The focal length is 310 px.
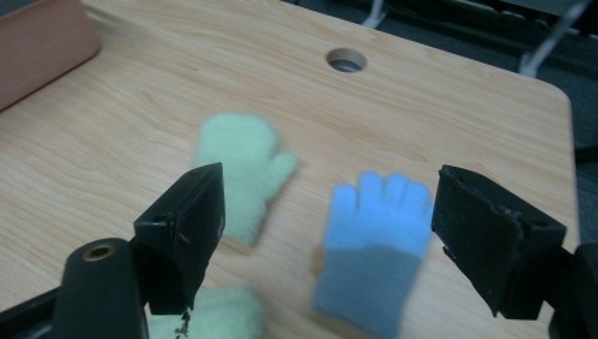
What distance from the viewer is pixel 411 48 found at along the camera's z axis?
393 mm

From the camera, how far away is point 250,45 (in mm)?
376

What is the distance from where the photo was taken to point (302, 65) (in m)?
0.359

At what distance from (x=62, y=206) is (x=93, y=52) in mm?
196

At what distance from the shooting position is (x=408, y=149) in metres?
0.292

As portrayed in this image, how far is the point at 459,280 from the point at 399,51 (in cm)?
28.4

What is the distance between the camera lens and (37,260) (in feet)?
0.697

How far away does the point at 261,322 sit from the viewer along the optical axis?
0.596ft

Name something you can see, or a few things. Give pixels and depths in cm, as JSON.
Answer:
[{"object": "green mitten", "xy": [243, 170], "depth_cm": 24.3}]

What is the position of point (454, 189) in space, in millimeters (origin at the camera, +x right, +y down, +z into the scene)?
(44, 6, 85)

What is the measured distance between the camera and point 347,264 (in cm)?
21.1

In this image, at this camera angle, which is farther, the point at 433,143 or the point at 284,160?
the point at 433,143

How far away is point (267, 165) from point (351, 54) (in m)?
0.210

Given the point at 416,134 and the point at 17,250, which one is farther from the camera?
the point at 416,134

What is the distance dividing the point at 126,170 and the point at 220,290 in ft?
0.453

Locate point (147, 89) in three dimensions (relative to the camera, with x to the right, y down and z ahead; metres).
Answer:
(-0.158, -0.083, 0.320)

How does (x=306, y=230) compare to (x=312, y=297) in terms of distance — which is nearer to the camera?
(x=312, y=297)

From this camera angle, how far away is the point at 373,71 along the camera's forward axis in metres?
0.361
